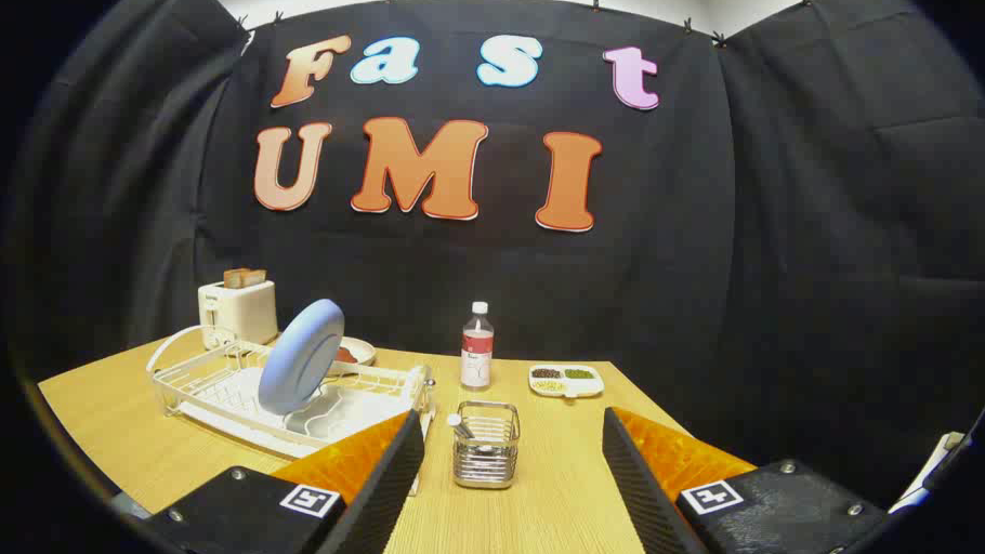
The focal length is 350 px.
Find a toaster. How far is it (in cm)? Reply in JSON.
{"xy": [234, 307], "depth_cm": 56.5}
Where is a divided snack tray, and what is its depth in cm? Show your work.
Position in the image: (566, 381)
Edges: (529, 380), (602, 380)
Apparent size = 602 - 529 = 73 px
Physical size ~ 14.7 cm
Depth = focal length * physical size / apparent size = 350 * 14.7 / 73 = 70.5 cm
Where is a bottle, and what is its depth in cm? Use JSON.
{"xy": [480, 329], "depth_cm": 63.2}
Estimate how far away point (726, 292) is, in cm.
86.9
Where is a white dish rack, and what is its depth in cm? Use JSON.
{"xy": [373, 386], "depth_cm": 56.5}
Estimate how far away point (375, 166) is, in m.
0.88
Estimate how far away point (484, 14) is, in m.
0.85
